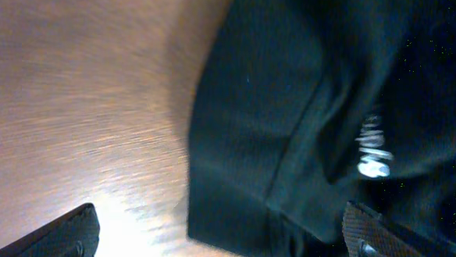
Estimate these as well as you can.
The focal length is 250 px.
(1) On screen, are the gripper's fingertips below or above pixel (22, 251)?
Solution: above
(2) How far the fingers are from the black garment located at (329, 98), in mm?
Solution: 111 millimeters
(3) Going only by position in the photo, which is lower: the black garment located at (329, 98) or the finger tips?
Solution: the finger tips
